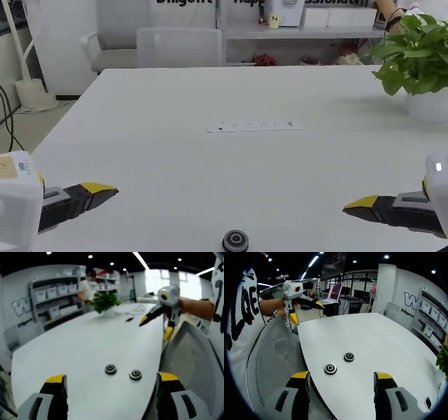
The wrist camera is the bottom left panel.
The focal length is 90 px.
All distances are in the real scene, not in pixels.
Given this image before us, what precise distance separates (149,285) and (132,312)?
4.280 m

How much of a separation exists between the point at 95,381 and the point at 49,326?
2.719 meters

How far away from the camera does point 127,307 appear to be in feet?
4.926

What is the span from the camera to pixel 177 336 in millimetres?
291

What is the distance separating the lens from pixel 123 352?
0.428 meters

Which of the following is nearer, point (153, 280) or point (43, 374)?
point (43, 374)

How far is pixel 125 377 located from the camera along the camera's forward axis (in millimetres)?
295

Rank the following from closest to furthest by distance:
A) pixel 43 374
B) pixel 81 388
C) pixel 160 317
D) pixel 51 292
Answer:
pixel 81 388, pixel 43 374, pixel 160 317, pixel 51 292

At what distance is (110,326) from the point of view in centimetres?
77.3

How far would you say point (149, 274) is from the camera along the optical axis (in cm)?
379.8

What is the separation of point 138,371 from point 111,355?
0.165 metres

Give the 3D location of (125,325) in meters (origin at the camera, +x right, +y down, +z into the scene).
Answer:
(0.114, -0.090, 0.747)

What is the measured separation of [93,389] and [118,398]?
0.092 meters

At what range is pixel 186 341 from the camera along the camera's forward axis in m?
0.228

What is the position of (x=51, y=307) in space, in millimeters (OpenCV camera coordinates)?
(-1903, -885, 2178)

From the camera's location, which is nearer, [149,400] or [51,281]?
[149,400]

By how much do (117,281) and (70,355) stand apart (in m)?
4.802

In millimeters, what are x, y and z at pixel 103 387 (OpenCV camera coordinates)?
(-29, 177, 262)

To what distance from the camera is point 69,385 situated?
26.7cm

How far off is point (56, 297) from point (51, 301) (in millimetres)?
621

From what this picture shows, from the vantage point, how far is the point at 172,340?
0.328 meters

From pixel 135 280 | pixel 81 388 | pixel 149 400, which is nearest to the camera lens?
pixel 149 400
